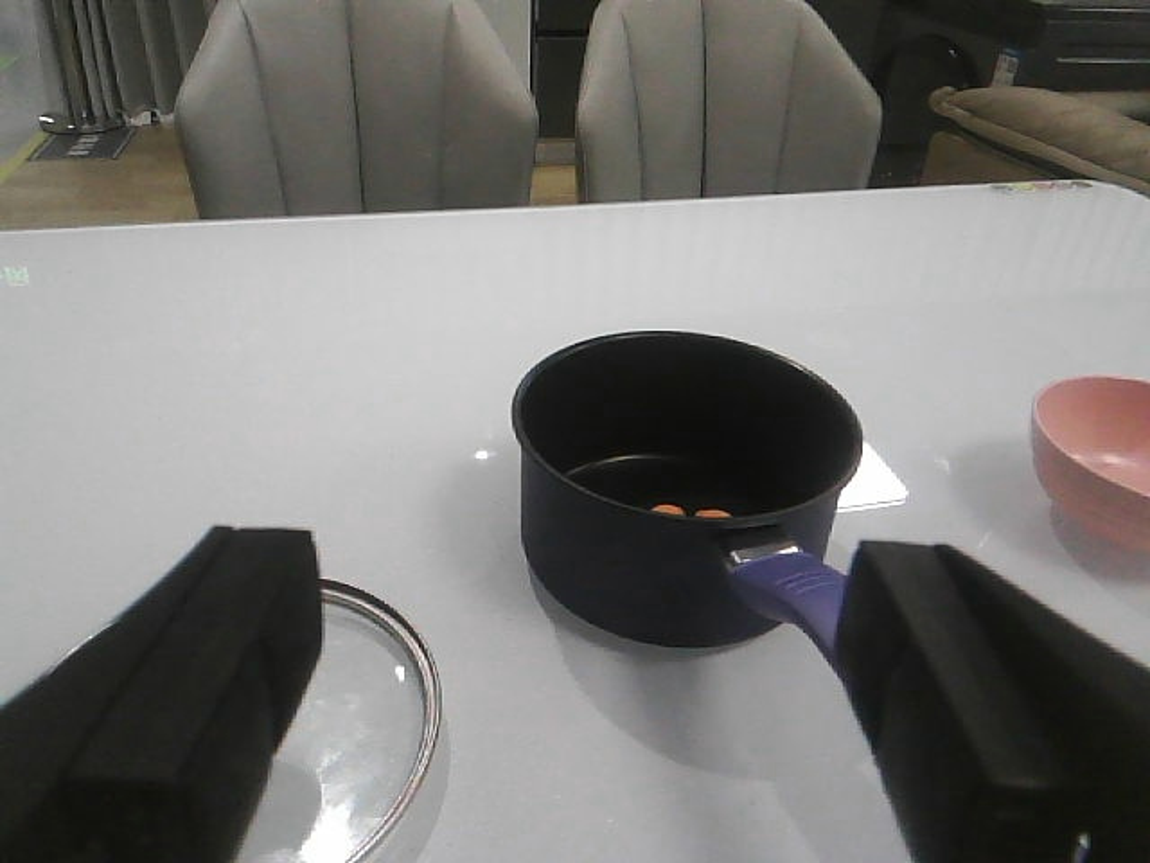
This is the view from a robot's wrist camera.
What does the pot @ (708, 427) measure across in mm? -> 144 millimeters.
